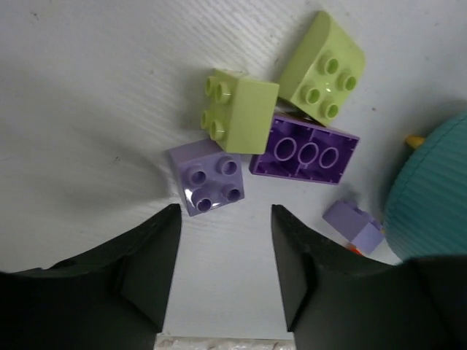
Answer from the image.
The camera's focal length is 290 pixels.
[request] Seen from the wrist camera, is moving the upturned purple rectangular plastic brick near (305, 154) toward the round teal plastic dish near (430, 197) a move to the right or to the left?
[reply] right
[request] Is the small lilac square plastic brick near (208, 177) narrow enough to fit between the fingers when they open to 1 centimeter? Answer yes or no.
[reply] no
[request] Direction check: does moving the small lilac square plastic brick near (208, 177) to the round teal plastic dish near (430, 197) mean going left or right in the image?
[reply] right
